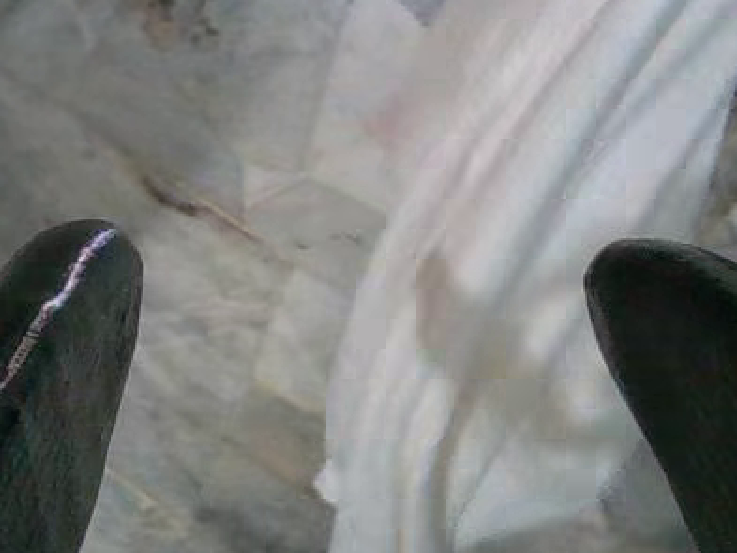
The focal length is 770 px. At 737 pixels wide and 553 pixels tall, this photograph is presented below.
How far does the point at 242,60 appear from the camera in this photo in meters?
0.990

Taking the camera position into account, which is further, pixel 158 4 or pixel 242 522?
pixel 158 4

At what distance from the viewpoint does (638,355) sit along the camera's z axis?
96mm

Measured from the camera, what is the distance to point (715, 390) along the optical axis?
0.265 ft

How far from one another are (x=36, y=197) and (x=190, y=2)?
35.0cm

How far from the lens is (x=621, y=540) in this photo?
927 mm

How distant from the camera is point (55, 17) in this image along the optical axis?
924 millimetres

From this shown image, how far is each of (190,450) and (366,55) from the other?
599 millimetres

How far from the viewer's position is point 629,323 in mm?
97

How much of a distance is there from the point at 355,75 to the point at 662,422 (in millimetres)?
1003

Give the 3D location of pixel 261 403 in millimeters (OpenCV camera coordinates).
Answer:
(-118, 140, 840)

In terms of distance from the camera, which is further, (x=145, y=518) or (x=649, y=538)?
(x=649, y=538)

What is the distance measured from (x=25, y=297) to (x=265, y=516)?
2.526 ft

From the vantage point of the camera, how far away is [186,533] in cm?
76.6

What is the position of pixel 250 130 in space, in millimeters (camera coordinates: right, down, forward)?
(-152, -189, 958)

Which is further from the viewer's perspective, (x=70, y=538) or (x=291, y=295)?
(x=291, y=295)

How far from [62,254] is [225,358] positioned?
2.552 ft

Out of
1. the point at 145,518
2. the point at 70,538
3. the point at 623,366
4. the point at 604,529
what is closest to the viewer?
the point at 70,538

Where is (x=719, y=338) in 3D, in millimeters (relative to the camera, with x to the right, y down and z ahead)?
(36, 6, 80)

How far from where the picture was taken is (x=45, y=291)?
0.245 feet

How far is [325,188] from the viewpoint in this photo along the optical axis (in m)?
0.964

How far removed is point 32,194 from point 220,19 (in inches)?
13.88

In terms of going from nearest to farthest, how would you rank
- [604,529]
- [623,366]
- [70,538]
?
[70,538]
[623,366]
[604,529]
